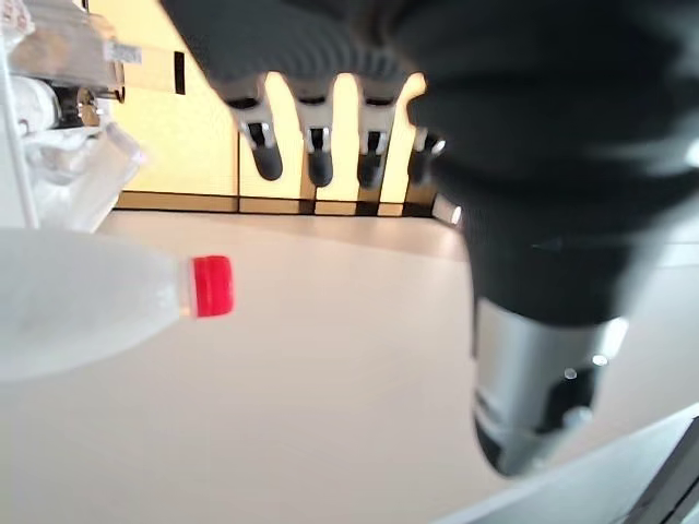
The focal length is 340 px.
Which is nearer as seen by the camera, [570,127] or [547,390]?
[570,127]

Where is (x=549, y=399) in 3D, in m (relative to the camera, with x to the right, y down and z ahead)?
(0.039, 0.024, 0.069)

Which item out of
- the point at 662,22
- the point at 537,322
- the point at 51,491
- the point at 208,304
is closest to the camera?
the point at 662,22

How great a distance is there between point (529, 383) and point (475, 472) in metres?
0.096

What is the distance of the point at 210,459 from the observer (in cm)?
13.3

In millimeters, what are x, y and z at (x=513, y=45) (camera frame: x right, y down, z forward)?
(20, -30, 43)

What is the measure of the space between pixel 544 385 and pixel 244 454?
117mm

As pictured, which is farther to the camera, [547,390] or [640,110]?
[547,390]

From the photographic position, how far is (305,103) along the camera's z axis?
0.153m

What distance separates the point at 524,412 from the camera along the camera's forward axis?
7.2 centimetres

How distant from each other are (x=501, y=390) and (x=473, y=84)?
0.059 m

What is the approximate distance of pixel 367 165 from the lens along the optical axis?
0.188 m

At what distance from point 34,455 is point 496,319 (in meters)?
0.165

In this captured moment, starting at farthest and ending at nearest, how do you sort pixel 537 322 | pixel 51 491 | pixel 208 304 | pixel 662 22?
pixel 208 304, pixel 51 491, pixel 537 322, pixel 662 22

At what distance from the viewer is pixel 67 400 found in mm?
152

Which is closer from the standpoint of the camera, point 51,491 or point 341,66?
point 341,66

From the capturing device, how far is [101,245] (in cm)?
12.9

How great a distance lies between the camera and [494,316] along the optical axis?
68mm

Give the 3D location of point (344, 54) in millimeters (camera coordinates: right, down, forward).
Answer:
(-3, -47, 70)

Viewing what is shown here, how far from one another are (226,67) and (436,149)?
0.100 metres

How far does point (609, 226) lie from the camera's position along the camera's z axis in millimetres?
50

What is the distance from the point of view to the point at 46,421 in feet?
0.457
